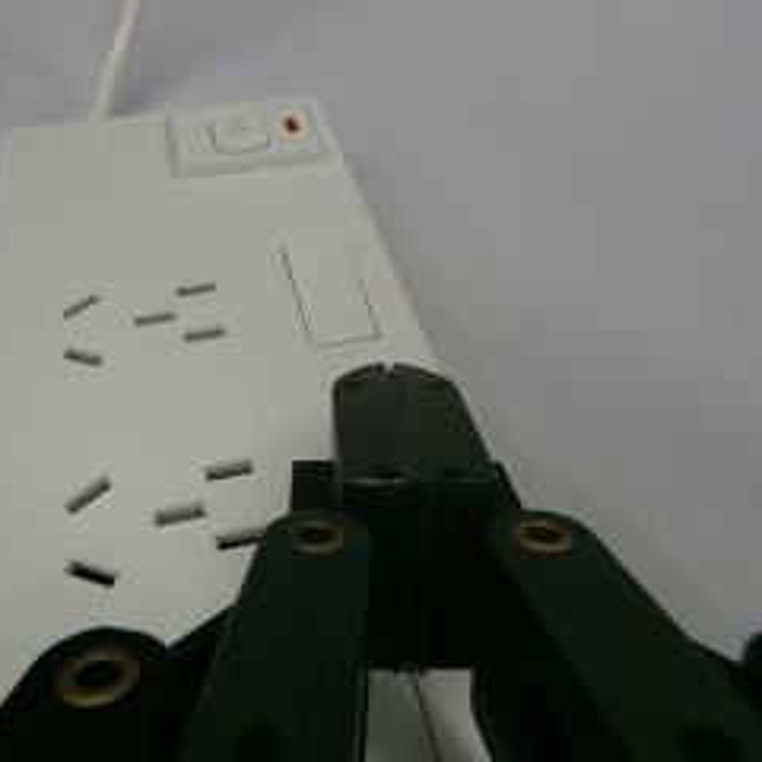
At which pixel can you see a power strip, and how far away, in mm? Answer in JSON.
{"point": [134, 414], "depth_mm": 122}

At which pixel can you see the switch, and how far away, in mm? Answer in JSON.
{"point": [236, 134], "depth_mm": 171}

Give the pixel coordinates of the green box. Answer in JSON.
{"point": null}

